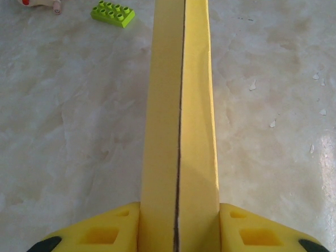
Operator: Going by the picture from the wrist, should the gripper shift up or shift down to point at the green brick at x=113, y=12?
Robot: Up.
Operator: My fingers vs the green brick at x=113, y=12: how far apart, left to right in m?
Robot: Left by 0.098 m.
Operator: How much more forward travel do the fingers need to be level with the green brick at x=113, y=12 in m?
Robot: 0.305 m.
